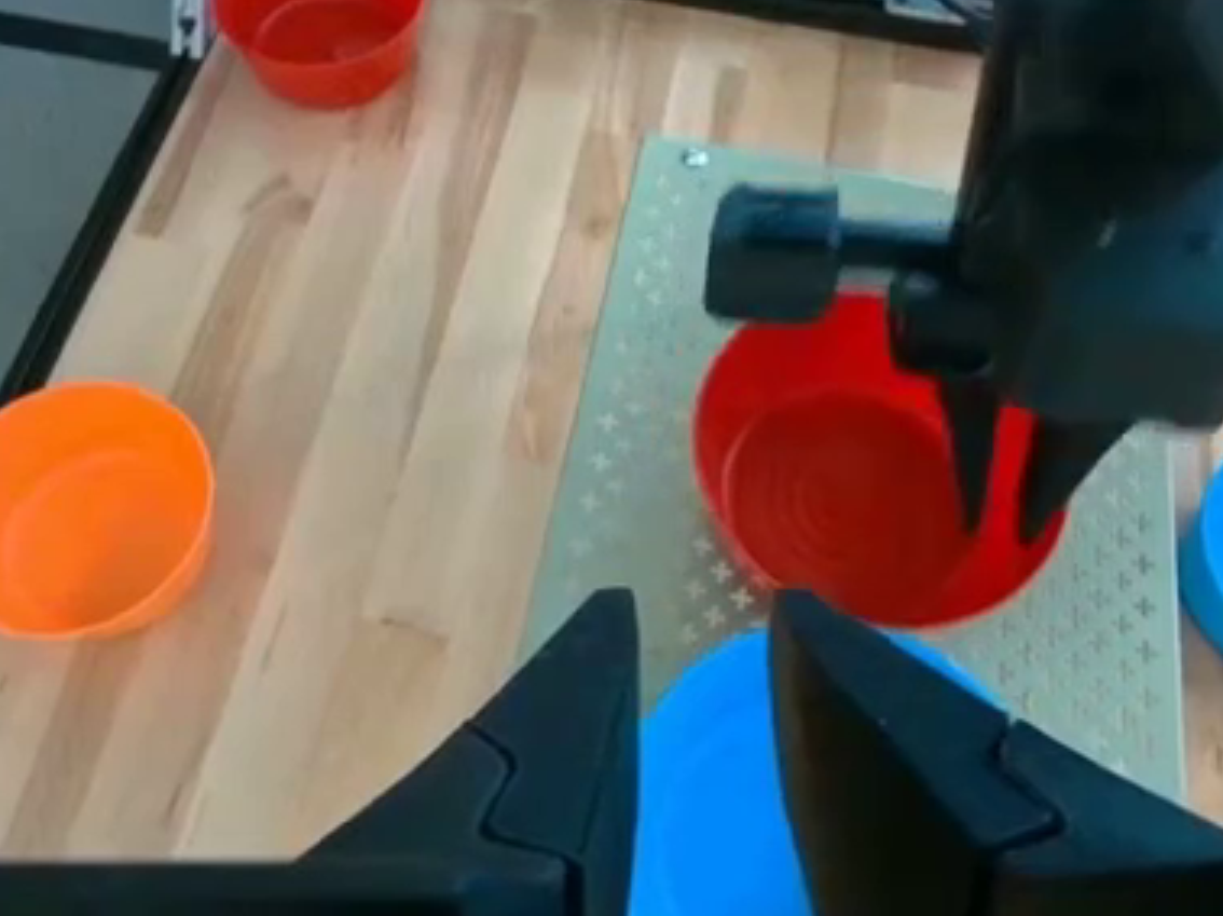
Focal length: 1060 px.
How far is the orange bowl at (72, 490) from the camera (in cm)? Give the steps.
Real size ≈ 11.2 cm
Edge pixels: (67, 386), (67, 636)
Size in pixels = 636 − 386 = 250 px
Distance from the camera = focal length × real size ÷ size in pixels = 1060 × 11.2 ÷ 250 = 47.5 cm
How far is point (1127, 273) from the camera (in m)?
0.220
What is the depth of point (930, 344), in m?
0.269
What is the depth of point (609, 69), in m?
0.635
